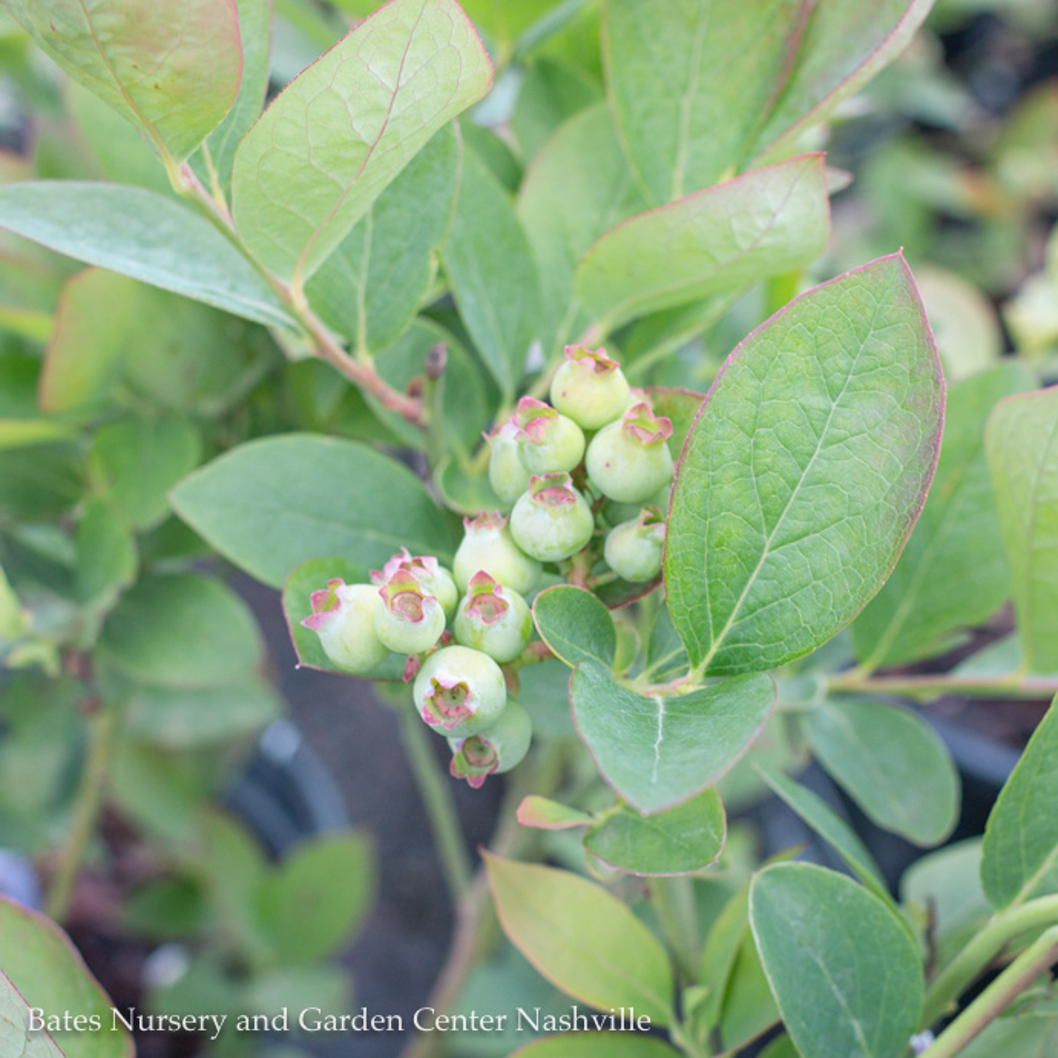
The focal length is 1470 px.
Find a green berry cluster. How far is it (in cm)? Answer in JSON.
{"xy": [509, 558], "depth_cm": 16.4}
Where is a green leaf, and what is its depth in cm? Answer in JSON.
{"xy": [804, 473], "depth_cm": 15.5}
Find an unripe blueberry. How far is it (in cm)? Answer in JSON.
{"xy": [630, 456], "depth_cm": 16.2}
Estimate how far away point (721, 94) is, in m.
0.198
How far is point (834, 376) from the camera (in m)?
0.153
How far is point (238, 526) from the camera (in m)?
0.191
